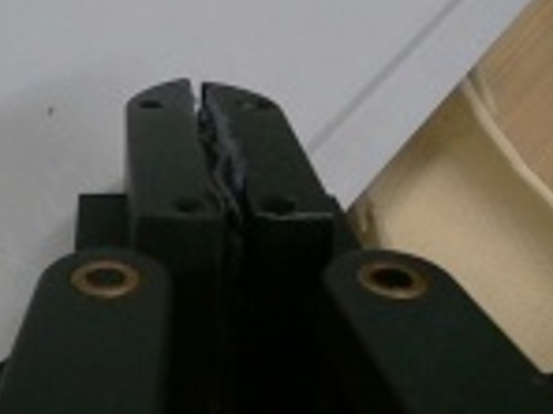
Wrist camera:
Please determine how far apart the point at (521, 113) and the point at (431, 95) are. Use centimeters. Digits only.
27.8
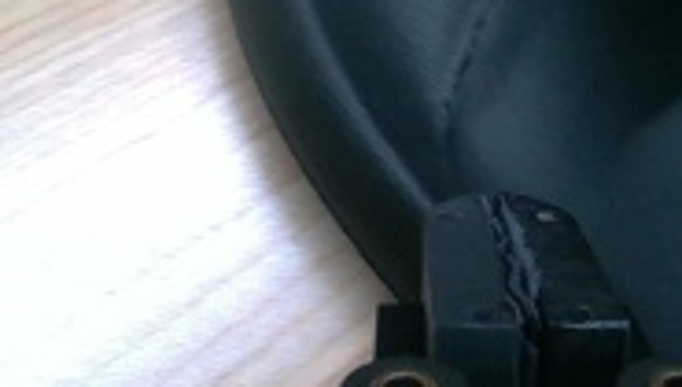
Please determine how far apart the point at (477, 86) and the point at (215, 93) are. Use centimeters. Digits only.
4.3
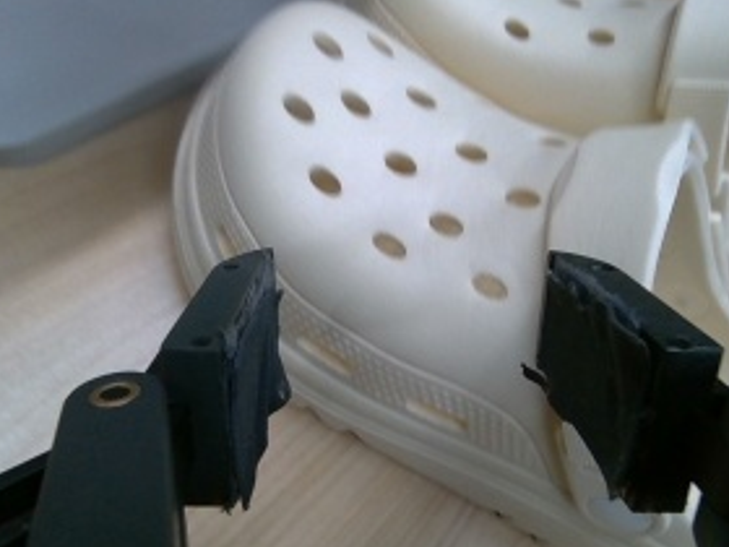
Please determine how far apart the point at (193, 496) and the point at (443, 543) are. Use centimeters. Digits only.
13.3
